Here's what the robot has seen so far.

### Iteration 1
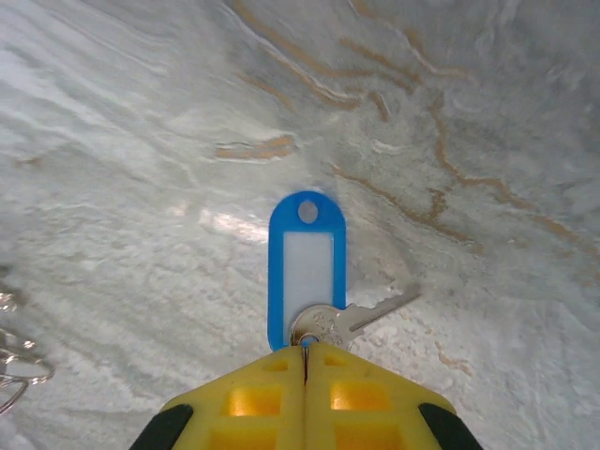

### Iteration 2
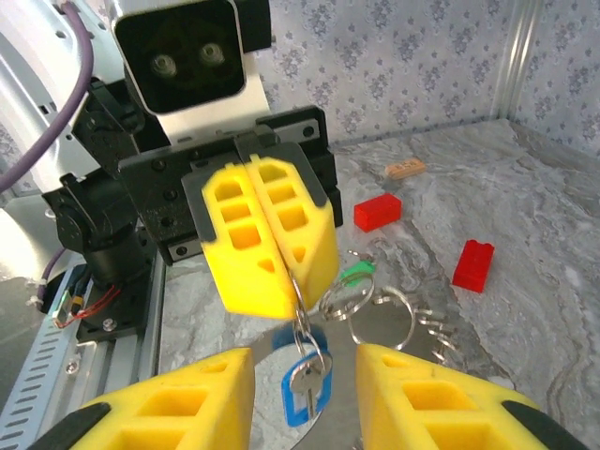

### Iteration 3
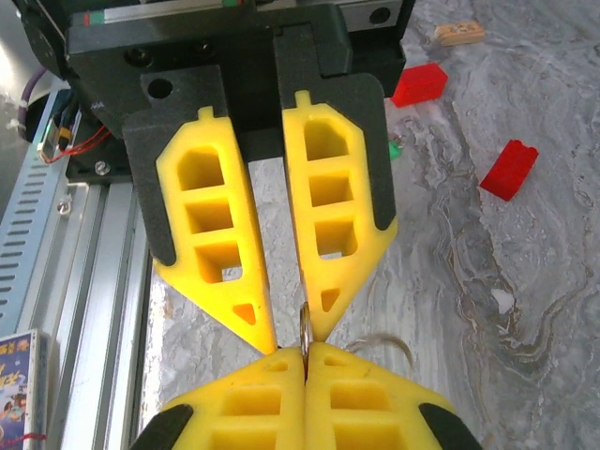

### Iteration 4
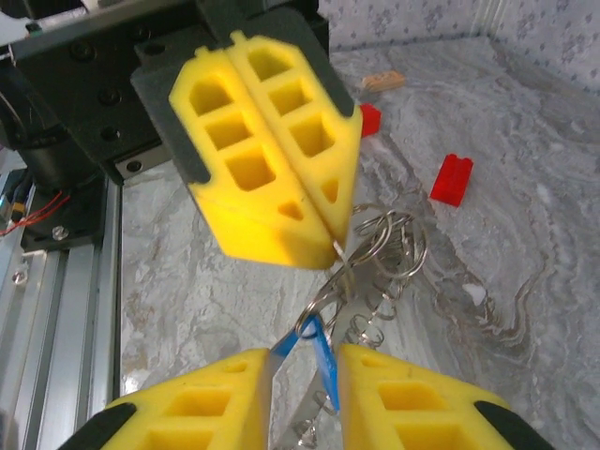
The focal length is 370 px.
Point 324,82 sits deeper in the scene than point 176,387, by 30mm.
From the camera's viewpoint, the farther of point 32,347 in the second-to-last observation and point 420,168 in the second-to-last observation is point 420,168 in the second-to-last observation.
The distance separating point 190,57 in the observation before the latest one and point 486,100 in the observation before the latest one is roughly 444mm.
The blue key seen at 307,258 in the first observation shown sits 110mm from the camera.
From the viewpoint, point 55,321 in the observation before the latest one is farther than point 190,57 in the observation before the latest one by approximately 187mm.
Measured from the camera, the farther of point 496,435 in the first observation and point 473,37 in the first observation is point 496,435 in the first observation.
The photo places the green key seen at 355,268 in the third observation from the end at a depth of 436mm.
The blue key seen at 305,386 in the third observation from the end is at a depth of 117mm.
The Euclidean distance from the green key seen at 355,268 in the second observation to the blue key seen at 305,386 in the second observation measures 326mm.
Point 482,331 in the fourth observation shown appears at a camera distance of 291mm.
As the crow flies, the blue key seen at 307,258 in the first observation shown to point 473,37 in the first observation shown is 71mm.
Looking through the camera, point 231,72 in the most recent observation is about 97mm away.
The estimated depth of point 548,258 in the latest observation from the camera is 344mm.
